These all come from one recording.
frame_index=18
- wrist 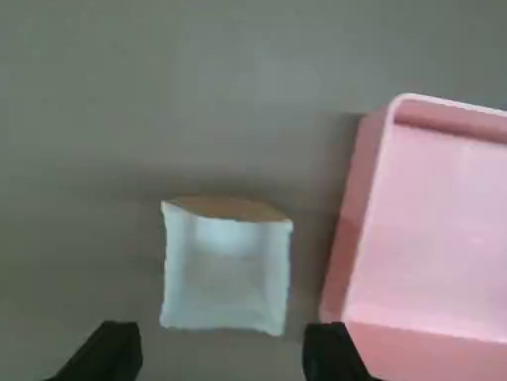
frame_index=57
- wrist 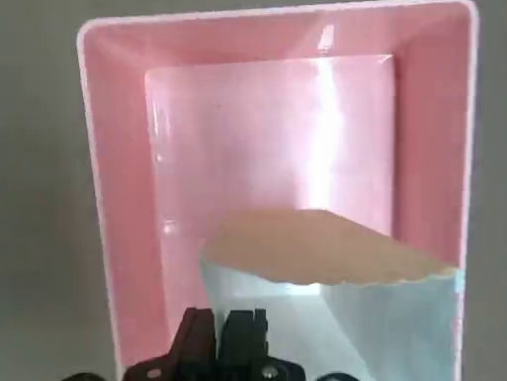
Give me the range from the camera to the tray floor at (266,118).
33.6 cm.

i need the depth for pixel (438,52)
26.6 cm.

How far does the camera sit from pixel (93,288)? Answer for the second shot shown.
35.9 cm.

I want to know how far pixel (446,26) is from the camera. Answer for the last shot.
24.9 cm.

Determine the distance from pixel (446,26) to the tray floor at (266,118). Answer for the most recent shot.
14.8 cm.

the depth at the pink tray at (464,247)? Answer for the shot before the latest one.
40.6 cm.

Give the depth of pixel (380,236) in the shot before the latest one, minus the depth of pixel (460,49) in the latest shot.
16.0 cm.

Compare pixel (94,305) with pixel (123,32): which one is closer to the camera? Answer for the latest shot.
Pixel (123,32).

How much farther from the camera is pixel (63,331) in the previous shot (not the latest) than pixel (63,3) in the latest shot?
8.0 cm.

